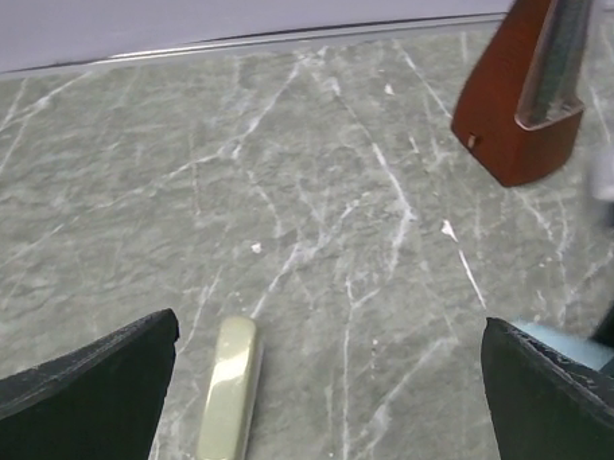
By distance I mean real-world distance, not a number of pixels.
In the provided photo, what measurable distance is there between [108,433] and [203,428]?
25.2 centimetres

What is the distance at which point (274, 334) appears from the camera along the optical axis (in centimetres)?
42.6

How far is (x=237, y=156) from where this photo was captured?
53.8cm

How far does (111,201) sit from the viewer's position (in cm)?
50.5

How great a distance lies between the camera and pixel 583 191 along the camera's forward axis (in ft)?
1.68

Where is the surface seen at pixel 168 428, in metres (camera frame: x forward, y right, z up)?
(0.383, -0.100, -0.145)

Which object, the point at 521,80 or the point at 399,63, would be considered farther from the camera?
the point at 399,63

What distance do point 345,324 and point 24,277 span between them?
0.894 ft

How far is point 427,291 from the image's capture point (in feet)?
1.47

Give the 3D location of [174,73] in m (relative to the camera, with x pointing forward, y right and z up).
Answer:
(0.612, -0.147, 0.174)

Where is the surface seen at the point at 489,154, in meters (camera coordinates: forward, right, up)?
(0.515, 0.181, 0.075)

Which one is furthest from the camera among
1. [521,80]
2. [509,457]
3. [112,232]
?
[112,232]

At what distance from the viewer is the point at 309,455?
37.0cm

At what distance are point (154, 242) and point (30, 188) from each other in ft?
0.45

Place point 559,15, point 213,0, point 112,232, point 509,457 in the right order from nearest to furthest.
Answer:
point 509,457
point 559,15
point 112,232
point 213,0

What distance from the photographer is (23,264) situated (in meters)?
0.47

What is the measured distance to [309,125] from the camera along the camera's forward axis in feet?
1.85

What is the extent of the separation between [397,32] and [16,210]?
18.45 inches

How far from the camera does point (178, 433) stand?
380 mm

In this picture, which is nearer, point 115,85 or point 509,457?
point 509,457

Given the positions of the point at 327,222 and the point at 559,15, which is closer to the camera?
the point at 559,15

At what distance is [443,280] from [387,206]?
92 millimetres

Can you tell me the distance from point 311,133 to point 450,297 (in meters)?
0.23
